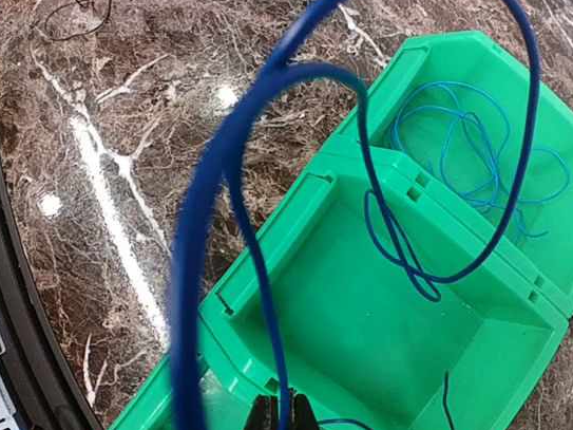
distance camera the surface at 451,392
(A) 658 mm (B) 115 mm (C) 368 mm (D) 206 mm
D
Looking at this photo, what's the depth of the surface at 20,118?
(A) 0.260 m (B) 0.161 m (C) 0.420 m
A
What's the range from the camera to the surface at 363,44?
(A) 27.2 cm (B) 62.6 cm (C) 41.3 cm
A
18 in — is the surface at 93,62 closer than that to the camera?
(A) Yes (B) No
A
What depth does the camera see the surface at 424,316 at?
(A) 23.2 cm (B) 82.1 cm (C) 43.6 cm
A
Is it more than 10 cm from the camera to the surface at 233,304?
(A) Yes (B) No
A
